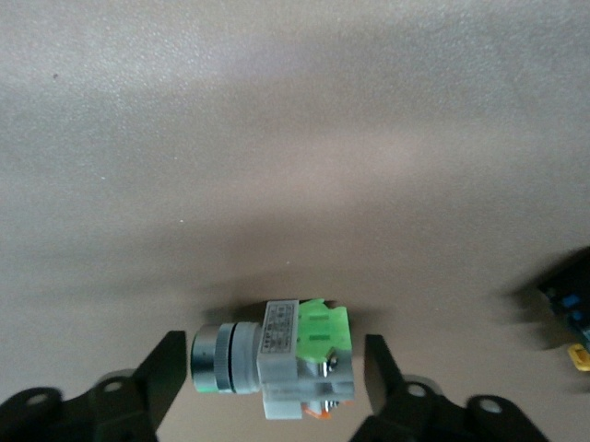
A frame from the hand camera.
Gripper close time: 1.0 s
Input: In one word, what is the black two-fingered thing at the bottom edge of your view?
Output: Gripper
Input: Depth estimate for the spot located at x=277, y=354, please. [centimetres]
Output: 12.8 cm
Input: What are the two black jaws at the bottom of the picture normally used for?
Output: Gripping and holding objects
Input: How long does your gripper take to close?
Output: 1.0 s
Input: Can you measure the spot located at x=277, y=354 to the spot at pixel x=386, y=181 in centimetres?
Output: 7.4 cm
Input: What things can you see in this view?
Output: Black gripper fingers, a grey and green switch-like part, and a partly visible black object with yellow and blue bits
